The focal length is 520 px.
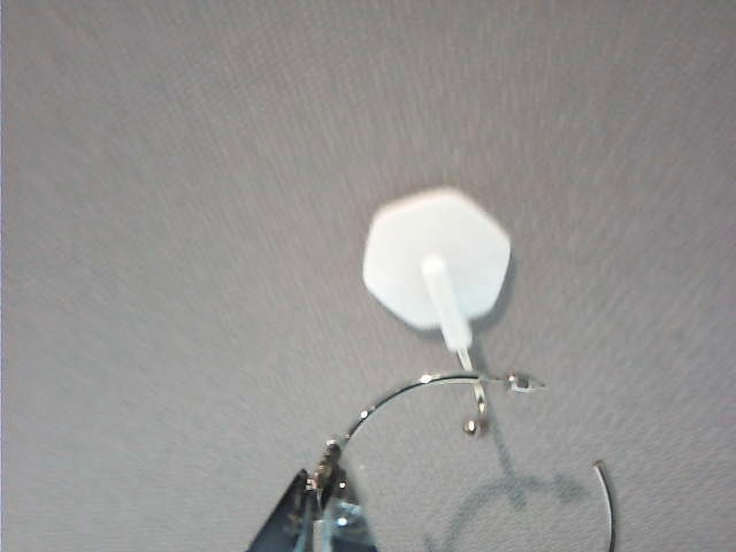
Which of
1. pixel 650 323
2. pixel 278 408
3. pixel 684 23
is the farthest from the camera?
pixel 278 408

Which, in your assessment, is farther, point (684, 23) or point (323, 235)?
point (323, 235)

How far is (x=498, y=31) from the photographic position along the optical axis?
0.094 meters

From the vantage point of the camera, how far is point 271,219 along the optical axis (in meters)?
0.113

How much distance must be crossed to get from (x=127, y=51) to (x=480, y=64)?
69 mm

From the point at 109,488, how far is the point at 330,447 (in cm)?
7.0

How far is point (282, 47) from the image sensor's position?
10.0 centimetres

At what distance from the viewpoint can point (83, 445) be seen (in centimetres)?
14.6

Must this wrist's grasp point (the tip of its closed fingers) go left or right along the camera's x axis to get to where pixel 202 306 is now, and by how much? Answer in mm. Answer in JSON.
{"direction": "left", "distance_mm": 32}

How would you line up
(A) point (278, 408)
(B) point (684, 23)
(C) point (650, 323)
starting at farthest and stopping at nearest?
(A) point (278, 408), (C) point (650, 323), (B) point (684, 23)

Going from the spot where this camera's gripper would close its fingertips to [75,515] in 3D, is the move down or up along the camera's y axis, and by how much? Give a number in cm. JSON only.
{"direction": "down", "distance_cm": 3.5}

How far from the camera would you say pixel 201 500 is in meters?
0.148

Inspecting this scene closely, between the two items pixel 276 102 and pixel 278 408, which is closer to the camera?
pixel 276 102

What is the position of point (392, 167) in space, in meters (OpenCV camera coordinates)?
(0.004, -0.022, 0.105)

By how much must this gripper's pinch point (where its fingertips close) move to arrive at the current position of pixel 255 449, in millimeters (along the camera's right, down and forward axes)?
(-22, 9, 42)

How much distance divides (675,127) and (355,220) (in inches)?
2.45

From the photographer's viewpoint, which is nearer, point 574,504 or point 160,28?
point 160,28

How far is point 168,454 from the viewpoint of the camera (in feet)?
0.470

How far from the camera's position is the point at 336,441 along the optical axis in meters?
0.133

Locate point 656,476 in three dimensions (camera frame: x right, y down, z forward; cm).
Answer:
(6.6, 4.8, 12.3)

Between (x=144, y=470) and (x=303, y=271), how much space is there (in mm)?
79

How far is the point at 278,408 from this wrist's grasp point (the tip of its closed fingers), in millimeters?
40

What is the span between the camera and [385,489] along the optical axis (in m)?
0.136

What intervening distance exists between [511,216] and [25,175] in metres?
0.107

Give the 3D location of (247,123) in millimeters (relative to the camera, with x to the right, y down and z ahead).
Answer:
(-26, -31, 106)

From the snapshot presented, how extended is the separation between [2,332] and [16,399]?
21 mm

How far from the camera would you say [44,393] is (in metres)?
0.141
